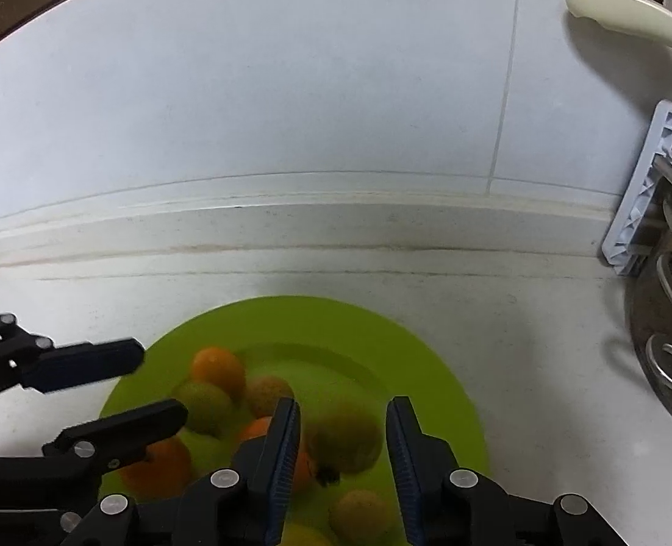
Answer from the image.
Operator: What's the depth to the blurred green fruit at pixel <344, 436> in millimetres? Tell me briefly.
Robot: Estimated at 105 mm.
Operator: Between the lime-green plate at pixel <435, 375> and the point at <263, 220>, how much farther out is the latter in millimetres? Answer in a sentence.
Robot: The point at <263, 220> is 98 mm farther back.
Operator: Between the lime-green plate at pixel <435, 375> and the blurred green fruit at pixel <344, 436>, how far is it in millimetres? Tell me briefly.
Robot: Around 109 mm.
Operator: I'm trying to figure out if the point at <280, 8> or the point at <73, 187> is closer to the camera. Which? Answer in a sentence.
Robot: That would be the point at <280, 8>.
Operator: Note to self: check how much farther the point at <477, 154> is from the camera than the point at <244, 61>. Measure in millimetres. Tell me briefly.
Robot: Roughly 40 mm farther from the camera.
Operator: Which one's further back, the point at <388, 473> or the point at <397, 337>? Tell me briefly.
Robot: Looks like the point at <397, 337>.
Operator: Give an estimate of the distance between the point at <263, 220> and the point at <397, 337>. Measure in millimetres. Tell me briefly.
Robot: About 148 mm.
